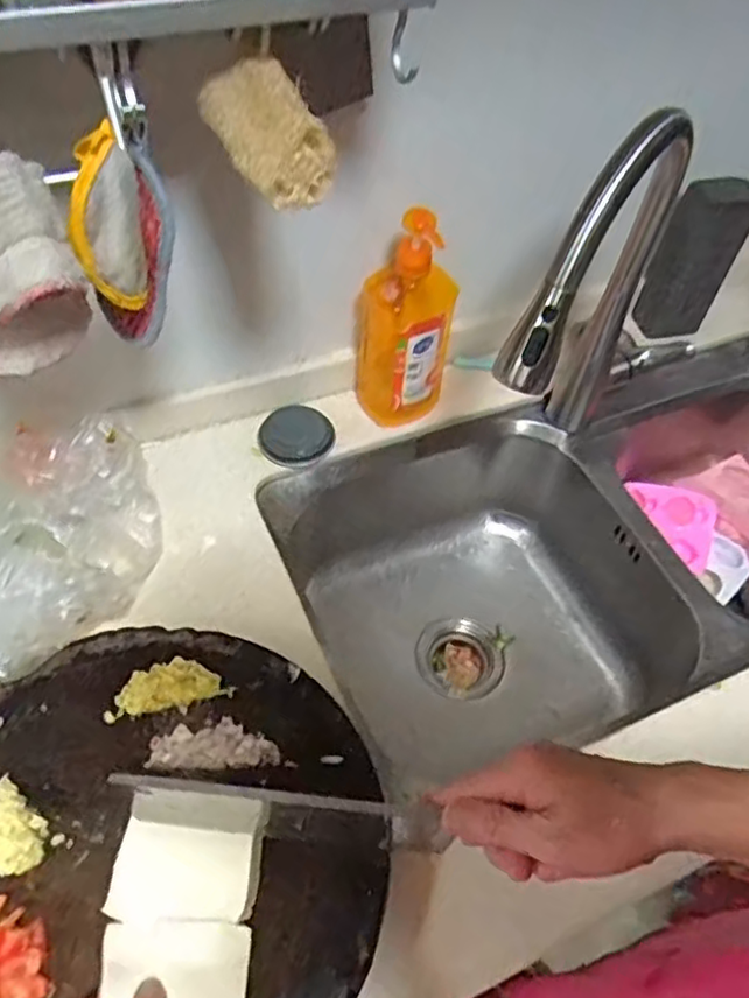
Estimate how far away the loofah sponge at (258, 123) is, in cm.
47.7
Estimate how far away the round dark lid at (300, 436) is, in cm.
84.2
